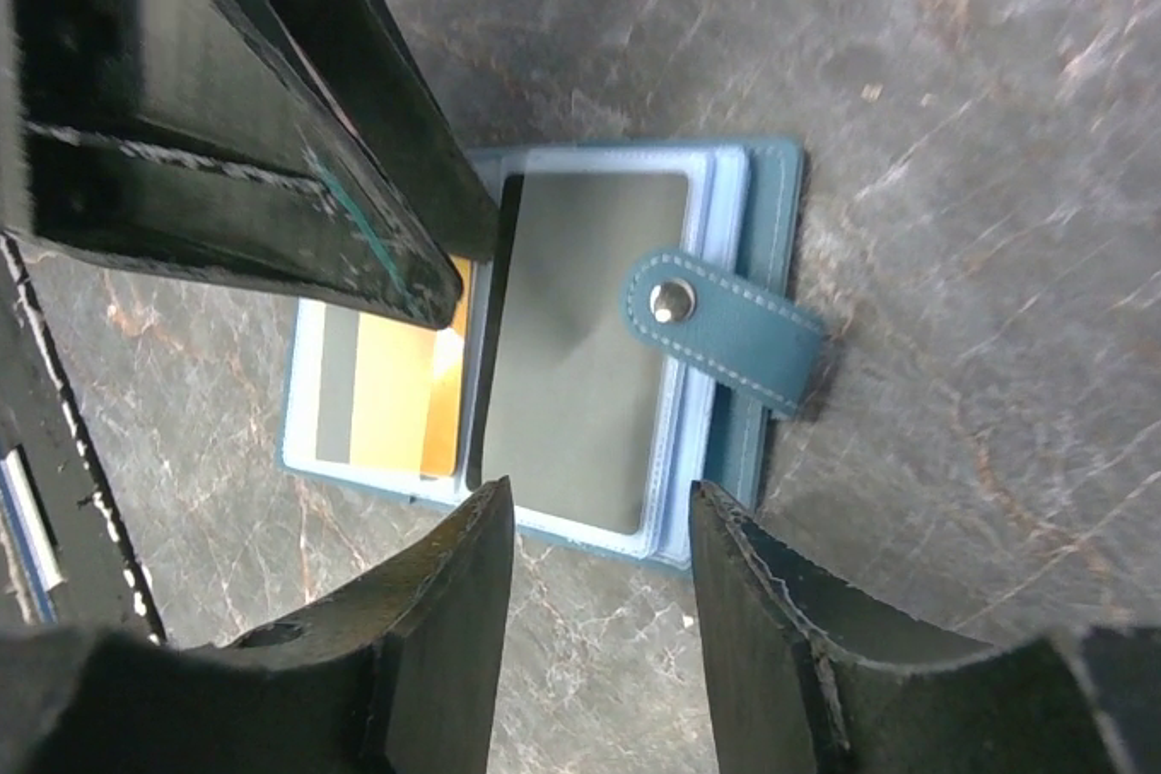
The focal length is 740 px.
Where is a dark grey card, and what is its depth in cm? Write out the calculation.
Location: (577, 375)
Edge pixels: (557, 514), (605, 174)
Span in the image = √((605 − 557)² + (514 − 174)²) = 343 px
Physical span ≈ 8.4 cm
Distance = focal length × physical span ÷ span in the image = 740 × 8.4 ÷ 343 = 18.1 cm
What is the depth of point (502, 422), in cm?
19.2
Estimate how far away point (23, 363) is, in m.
0.331
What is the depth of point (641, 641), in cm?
18.7
